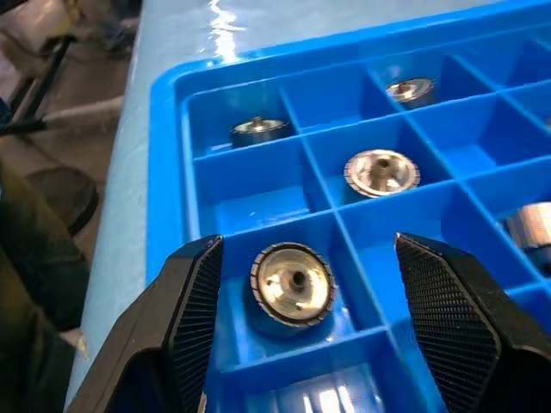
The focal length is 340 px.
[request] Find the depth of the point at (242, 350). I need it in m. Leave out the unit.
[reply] 0.139
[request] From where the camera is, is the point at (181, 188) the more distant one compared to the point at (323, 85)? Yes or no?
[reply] no
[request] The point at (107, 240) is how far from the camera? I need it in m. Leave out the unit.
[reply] 0.175
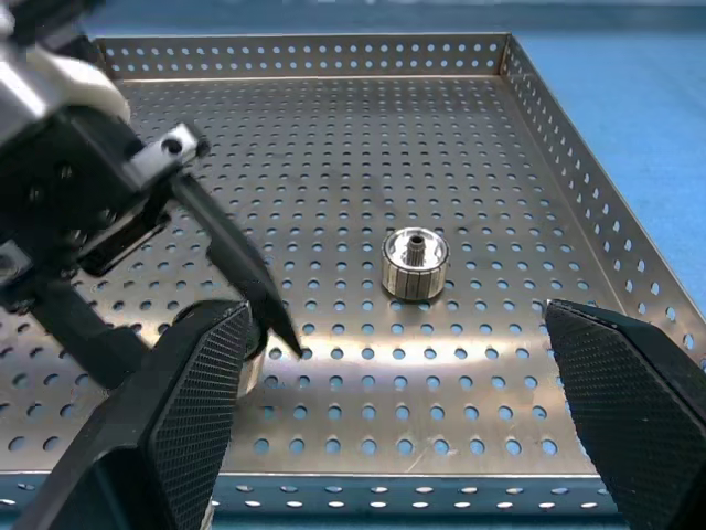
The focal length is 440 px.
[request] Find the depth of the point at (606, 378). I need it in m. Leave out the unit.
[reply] 0.079
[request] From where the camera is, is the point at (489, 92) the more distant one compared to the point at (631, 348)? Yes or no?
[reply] yes
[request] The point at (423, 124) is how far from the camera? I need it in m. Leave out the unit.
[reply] 0.387
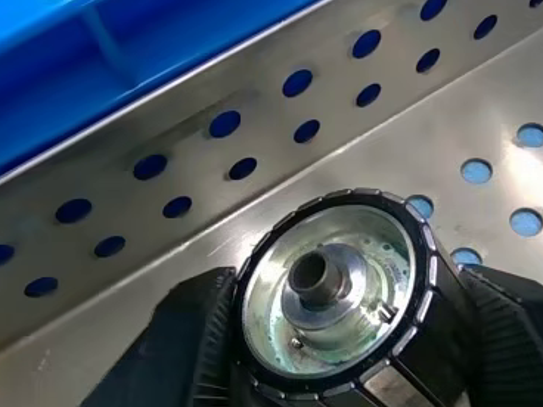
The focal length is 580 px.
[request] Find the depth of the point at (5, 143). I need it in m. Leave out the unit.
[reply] 0.088
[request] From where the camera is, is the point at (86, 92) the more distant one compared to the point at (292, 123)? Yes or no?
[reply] no
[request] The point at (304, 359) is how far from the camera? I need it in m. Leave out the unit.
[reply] 0.085
